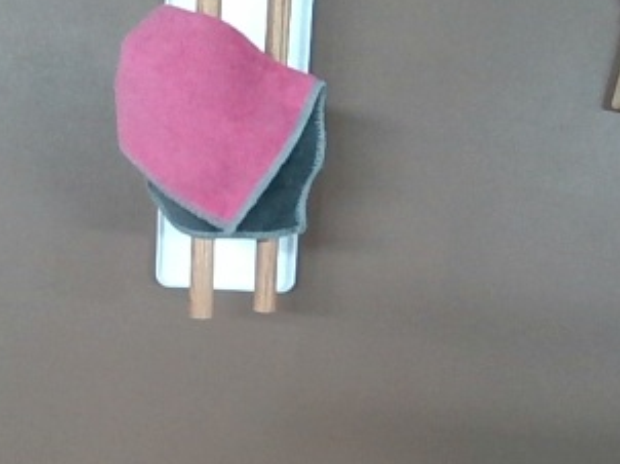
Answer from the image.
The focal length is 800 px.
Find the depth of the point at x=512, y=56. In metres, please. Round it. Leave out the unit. 0.62
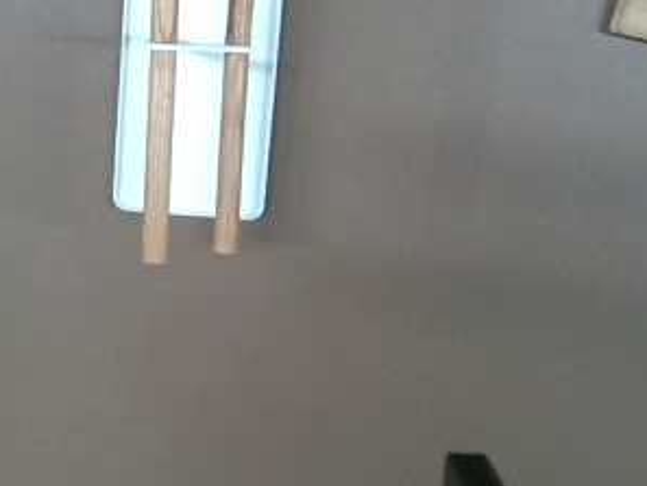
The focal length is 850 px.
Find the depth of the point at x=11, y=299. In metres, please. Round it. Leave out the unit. 0.59
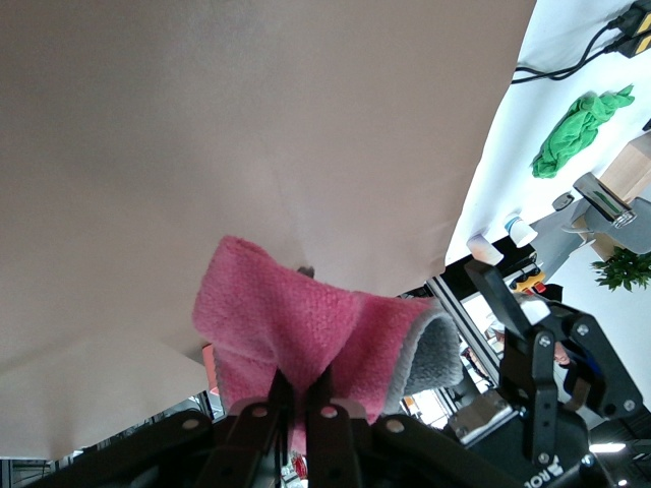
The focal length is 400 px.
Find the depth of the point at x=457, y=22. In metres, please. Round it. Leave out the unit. 0.48
